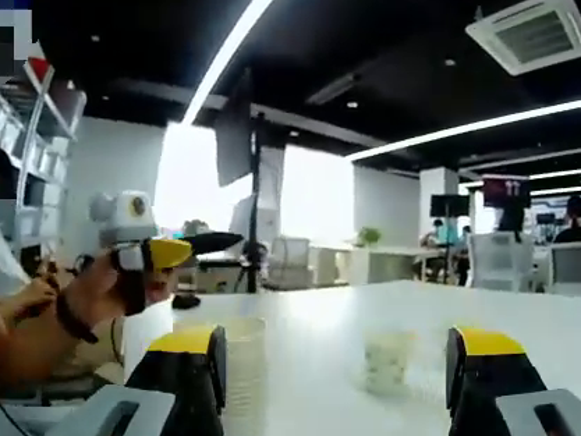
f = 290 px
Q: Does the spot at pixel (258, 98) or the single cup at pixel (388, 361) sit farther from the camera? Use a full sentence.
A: From the camera's viewpoint, the farther of the spot at pixel (258, 98) and the single cup at pixel (388, 361) is the spot at pixel (258, 98).
